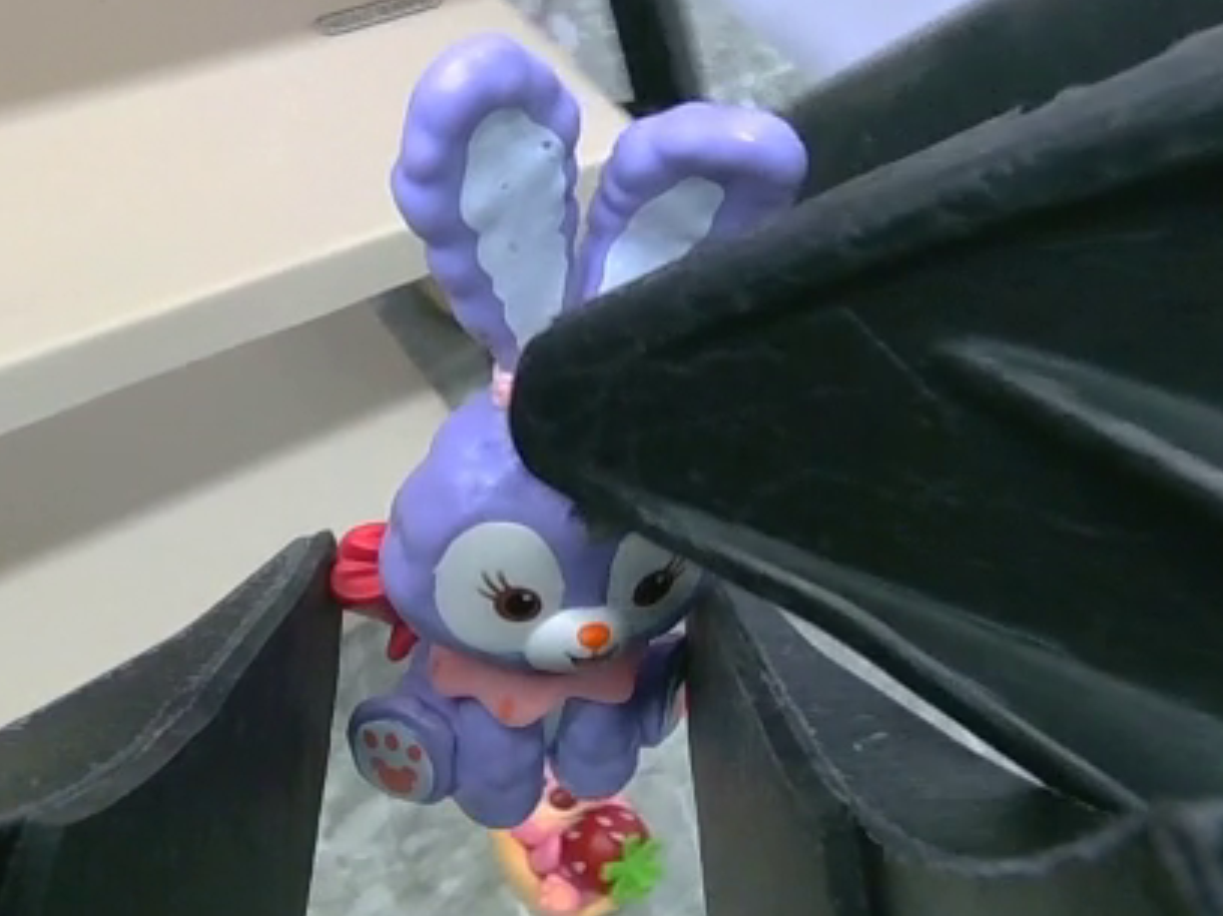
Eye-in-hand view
1. Give me the depth of the purple-blue long-eared bunny located at <488, 160>. Measure in cm.
9.6 cm
2. Tell me the distance from the camera to the purple long-eared bunny located at <542, 617>. Measure in cm.
11.7 cm
3. Teleop here, how wide is the purple-blue long-eared bunny located at <488, 160> so I can set the jaws, in cm?
1.6 cm
